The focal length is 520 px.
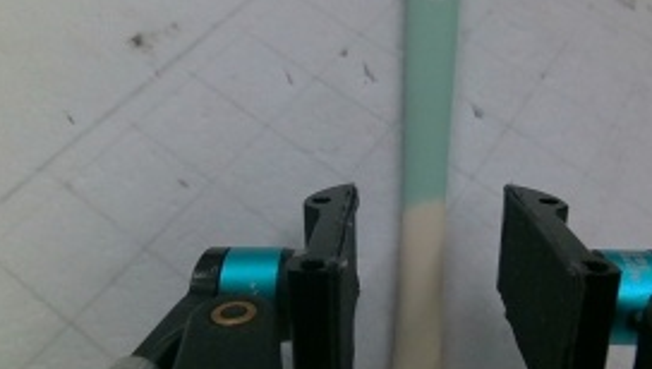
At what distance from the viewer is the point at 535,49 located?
147mm

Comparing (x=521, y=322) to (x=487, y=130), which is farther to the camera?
(x=487, y=130)

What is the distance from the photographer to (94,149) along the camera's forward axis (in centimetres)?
12.4

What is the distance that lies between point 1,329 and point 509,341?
0.100 m

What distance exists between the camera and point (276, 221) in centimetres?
11.7

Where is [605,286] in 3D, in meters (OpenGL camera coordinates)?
(0.037, -0.013, -0.064)

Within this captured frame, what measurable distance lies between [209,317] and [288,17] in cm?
10.1

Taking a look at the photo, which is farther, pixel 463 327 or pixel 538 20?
pixel 538 20

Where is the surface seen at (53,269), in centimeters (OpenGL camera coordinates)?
(-5.4, -1.7, -11.0)

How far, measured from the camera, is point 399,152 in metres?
0.128

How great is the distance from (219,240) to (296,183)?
0.071 ft

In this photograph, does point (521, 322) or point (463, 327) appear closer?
point (521, 322)

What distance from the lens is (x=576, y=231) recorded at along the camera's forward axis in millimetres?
119

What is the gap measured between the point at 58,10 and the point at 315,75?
6.8cm

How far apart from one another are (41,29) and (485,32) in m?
0.118

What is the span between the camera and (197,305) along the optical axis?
7.7 cm

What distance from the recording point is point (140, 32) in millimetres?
141

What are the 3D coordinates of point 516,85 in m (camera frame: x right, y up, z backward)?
(0.053, 0.027, -0.140)

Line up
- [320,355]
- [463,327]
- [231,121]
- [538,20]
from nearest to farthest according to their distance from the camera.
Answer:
[320,355], [463,327], [231,121], [538,20]

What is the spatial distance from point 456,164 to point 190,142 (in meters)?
0.064

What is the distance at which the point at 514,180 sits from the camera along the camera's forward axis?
125mm

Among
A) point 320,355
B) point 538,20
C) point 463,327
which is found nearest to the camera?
point 320,355

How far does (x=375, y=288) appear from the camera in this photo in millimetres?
110
